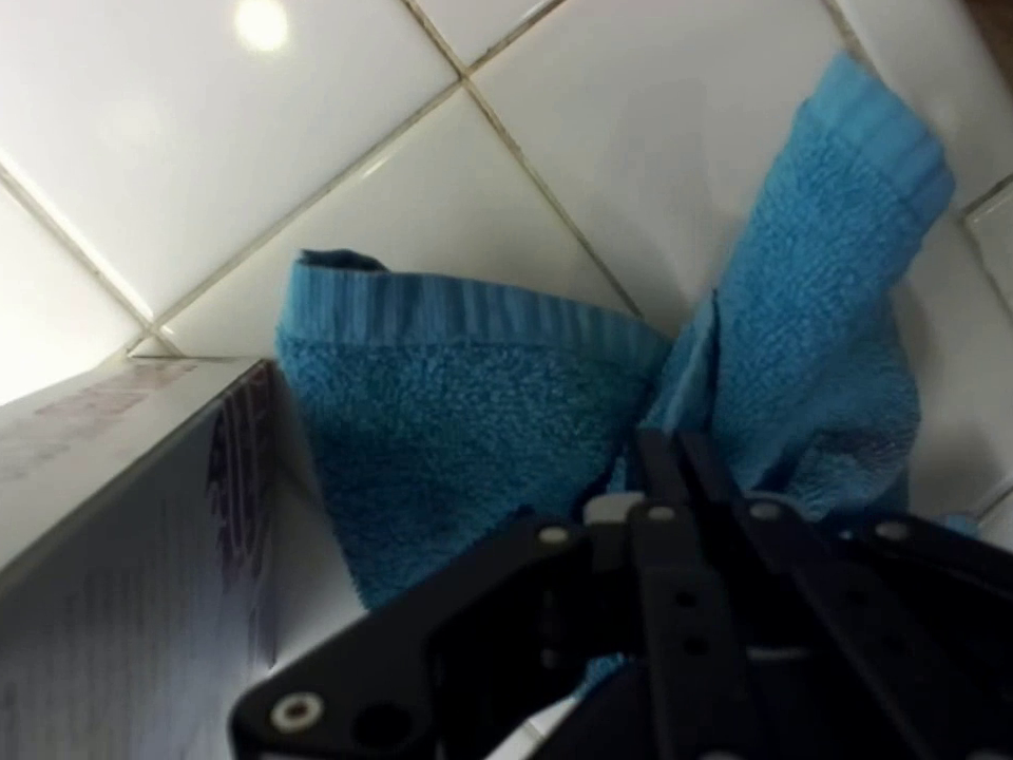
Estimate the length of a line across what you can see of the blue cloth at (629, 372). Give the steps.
True size ≈ 14.1 cm
Opposite edges: (322, 488), (904, 270)
Size in pixels = √((904 - 322)² + (488 - 270)²) = 621 px
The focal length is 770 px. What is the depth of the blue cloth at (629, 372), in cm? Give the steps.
Distance = focal length · true size / size in pixels = 770 · 14.1 / 621 = 17.5 cm
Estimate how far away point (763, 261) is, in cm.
18.3
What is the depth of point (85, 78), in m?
0.201
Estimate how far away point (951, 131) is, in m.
0.246
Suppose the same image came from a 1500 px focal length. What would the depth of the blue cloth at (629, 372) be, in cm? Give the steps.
Distance = focal length · true size / size in pixels = 1500 · 14.1 / 621 = 34.1 cm
